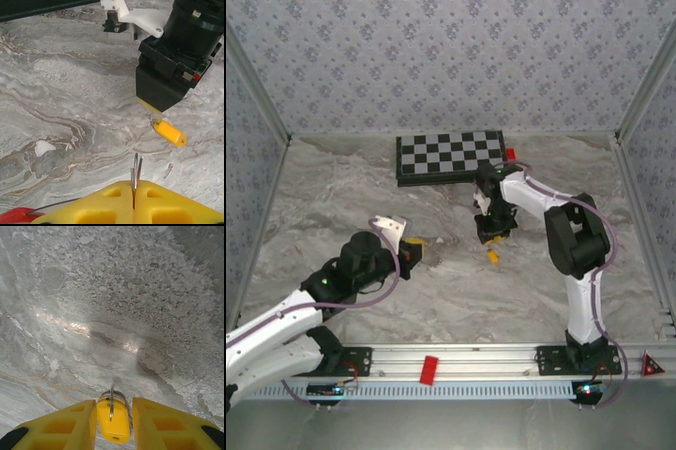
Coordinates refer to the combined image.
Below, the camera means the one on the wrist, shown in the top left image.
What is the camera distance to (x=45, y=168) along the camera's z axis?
281 mm

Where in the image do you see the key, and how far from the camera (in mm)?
[169, 132], 330 mm

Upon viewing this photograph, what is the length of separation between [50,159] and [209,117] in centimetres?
23.7

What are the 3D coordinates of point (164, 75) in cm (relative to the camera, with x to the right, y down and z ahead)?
(5.7, -3.9, 27.6)

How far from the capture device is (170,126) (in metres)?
0.334

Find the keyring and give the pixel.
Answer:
[136, 168]

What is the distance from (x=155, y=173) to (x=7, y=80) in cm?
21.4

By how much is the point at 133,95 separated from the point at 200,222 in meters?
0.311

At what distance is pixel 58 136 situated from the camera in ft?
1.002

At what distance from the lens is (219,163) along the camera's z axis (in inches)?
13.47

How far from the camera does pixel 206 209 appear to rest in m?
0.069

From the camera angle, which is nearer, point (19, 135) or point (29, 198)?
point (29, 198)

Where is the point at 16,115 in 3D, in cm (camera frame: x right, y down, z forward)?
(-10.9, 0.3, 30.6)

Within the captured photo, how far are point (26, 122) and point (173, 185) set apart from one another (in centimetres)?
18.5

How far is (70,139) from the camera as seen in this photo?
30.7 cm

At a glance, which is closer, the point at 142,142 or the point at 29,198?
the point at 29,198

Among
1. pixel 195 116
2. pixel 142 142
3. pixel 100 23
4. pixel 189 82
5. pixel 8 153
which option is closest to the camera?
pixel 189 82

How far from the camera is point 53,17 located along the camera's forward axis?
416mm

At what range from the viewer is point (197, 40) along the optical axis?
24.2 centimetres
